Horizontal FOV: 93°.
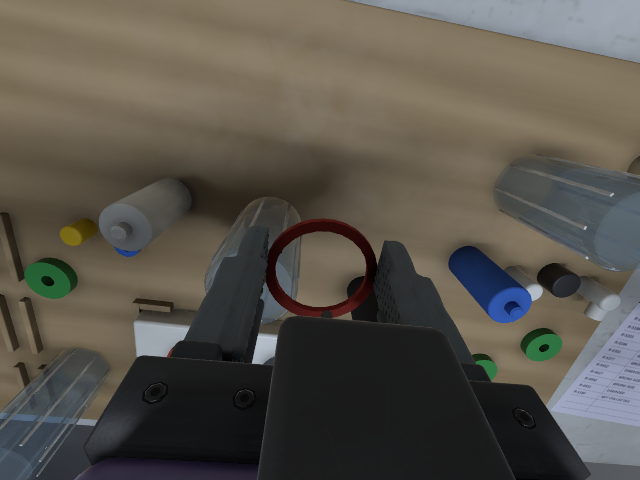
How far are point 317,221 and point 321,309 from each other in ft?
0.175

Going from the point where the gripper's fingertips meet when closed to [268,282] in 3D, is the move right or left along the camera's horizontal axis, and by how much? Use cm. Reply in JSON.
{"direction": "left", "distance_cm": 2.9}

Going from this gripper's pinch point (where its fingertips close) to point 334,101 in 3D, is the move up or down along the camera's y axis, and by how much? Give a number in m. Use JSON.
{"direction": "up", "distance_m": 0.118}

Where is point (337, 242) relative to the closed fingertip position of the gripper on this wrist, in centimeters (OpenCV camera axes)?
(1.5, -0.6, 13.3)

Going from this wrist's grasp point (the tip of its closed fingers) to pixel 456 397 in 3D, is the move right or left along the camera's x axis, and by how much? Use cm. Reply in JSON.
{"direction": "right", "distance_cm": 1.8}

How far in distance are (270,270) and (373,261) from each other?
0.053 meters

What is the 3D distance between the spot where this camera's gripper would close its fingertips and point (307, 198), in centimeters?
12.4

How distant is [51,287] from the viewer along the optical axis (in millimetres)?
289

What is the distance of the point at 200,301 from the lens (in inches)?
12.32

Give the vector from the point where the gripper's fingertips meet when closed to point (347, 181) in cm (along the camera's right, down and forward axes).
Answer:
(2.2, -6.0, 11.0)

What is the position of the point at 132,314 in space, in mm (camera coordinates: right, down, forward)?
(-195, 78, 317)

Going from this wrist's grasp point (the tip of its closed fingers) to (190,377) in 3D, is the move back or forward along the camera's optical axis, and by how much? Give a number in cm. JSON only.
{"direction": "back", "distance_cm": 9.3}

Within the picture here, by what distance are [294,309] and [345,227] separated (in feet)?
0.181

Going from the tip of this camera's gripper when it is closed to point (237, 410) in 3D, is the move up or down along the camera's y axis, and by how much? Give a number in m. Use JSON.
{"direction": "down", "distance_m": 0.025}

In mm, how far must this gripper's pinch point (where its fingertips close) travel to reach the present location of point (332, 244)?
134

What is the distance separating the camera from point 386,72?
0.234 meters

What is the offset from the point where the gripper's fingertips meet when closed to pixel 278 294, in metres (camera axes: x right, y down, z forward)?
(-0.024, 0.021, 0.006)

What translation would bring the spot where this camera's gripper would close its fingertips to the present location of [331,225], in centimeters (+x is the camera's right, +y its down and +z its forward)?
(0.4, -1.6, -1.0)

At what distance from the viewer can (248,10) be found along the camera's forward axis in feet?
0.708

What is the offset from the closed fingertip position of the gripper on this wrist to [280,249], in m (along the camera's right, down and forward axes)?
(-0.022, -0.004, -0.006)
